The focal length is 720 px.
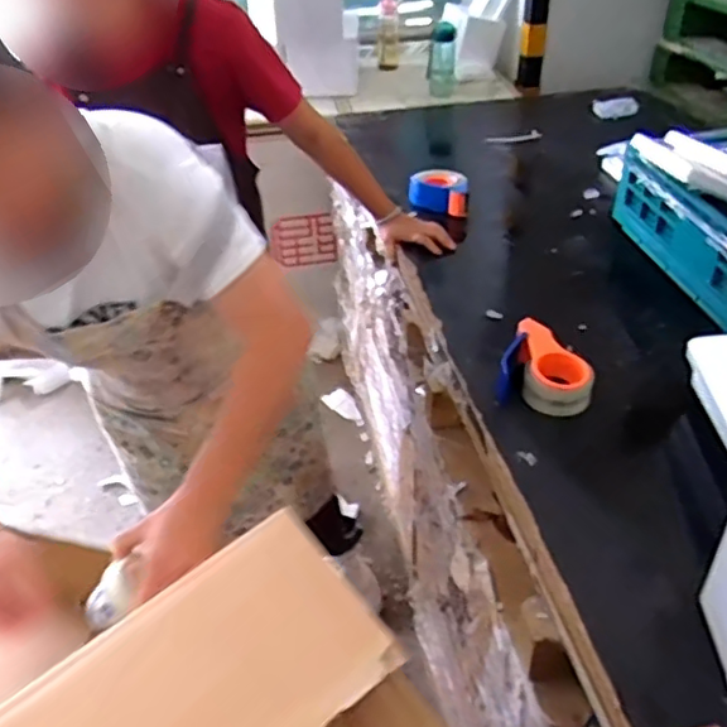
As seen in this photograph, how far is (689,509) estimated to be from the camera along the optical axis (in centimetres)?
95.3

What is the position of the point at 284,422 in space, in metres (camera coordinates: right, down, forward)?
(-0.139, 0.103, 1.266)

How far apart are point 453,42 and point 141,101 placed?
118.5 centimetres

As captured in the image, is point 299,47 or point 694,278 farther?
point 299,47

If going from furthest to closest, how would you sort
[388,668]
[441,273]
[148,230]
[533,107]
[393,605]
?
1. [533,107]
2. [393,605]
3. [441,273]
4. [148,230]
5. [388,668]

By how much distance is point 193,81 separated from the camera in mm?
1172

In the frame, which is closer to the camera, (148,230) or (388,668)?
(388,668)

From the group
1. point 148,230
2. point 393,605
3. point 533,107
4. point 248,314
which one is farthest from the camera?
point 533,107

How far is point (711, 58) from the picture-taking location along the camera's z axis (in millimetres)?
2025

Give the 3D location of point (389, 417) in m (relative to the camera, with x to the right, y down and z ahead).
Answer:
(0.059, 0.122, 1.651)

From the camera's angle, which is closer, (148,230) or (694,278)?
(148,230)

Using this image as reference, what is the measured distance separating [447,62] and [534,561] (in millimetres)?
1684

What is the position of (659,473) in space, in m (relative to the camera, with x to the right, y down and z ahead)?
(0.406, 0.151, 0.990)

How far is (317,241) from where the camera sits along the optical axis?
2.285m

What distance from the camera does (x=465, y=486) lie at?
1.104m

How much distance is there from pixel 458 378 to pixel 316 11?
1367mm

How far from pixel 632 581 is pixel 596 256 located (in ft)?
2.584

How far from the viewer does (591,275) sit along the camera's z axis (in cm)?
124.6

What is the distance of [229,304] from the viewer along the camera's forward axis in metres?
0.884

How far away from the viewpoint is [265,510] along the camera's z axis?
1.345 m

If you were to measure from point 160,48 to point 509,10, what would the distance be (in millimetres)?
1404

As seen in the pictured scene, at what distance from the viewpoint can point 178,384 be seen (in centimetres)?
106.0

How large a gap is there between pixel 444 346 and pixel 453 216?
43.5cm
